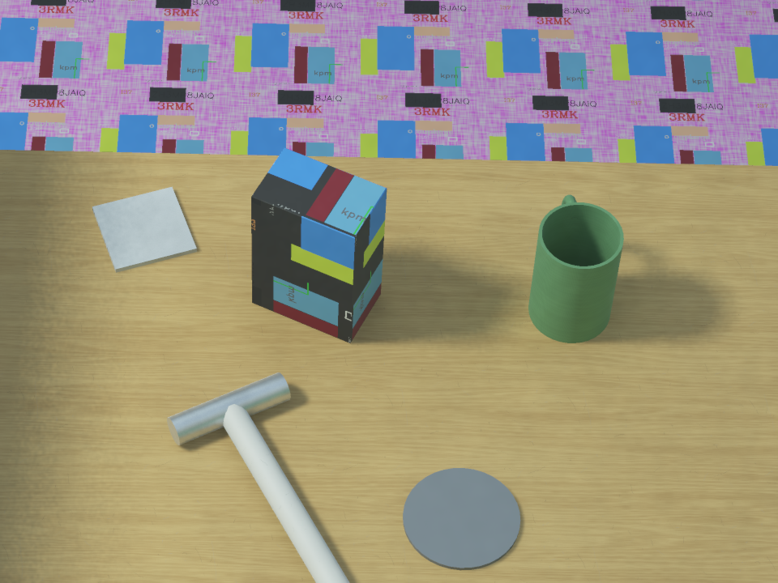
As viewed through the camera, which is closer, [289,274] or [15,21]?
[289,274]

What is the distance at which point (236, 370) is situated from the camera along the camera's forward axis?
2.306 m

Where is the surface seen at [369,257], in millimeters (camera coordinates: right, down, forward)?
(-18, -30, 2275)

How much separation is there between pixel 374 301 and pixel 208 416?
0.680 ft

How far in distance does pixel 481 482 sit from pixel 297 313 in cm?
24.3

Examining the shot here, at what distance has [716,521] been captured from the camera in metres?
2.227

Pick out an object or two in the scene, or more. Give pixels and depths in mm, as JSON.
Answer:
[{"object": "hammer", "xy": [262, 463], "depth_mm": 2216}, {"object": "box", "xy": [317, 244], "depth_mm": 2237}]

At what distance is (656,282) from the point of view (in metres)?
2.386

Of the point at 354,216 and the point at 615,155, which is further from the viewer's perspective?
the point at 615,155

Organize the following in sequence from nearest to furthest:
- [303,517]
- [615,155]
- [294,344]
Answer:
[303,517], [294,344], [615,155]

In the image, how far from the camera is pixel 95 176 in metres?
2.438

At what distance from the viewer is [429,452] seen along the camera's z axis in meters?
2.260

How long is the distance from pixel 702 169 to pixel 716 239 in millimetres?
87

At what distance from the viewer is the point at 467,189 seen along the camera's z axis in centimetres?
244.6

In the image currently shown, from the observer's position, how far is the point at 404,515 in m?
2.214

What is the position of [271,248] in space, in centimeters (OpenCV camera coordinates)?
(-10.5, -3.8, 227.3)

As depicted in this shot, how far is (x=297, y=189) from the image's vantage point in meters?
2.235

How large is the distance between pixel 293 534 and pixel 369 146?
136.3 centimetres
